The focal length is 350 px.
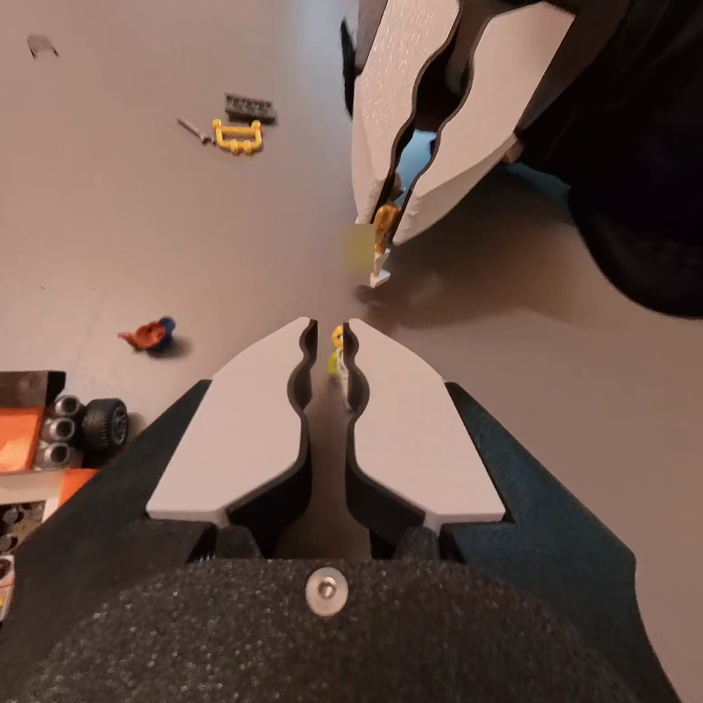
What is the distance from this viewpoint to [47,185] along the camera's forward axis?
0.175 meters

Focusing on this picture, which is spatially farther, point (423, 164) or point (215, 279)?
point (423, 164)

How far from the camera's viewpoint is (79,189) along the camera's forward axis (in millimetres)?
179

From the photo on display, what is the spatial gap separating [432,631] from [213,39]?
36.5 cm

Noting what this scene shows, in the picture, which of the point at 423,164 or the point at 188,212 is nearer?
the point at 188,212

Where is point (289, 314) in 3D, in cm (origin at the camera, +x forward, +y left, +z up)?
(18.0, 3.3, 1.9)

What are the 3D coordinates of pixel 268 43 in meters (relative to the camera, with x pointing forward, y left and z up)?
(0.274, 0.068, 0.244)

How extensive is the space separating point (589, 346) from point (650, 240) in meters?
0.095

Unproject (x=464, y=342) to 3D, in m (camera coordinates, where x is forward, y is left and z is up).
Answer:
(0.201, -0.061, 0.005)

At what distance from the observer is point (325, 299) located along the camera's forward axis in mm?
190

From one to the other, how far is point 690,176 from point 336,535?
0.944 feet

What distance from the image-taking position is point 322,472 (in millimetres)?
153

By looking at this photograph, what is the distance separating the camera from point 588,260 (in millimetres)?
257

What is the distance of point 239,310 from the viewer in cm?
17.4

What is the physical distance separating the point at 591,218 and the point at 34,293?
338 mm

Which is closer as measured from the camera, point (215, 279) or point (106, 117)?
point (215, 279)

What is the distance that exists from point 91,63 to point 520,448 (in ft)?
1.068

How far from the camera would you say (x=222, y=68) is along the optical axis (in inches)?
9.76

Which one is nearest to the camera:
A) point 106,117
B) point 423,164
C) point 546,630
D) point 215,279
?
point 546,630

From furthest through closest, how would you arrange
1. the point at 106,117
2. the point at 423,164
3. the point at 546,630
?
1. the point at 423,164
2. the point at 106,117
3. the point at 546,630

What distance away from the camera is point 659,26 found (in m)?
0.190

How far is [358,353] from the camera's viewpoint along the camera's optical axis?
10.7cm

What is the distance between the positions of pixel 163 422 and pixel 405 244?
0.595 feet
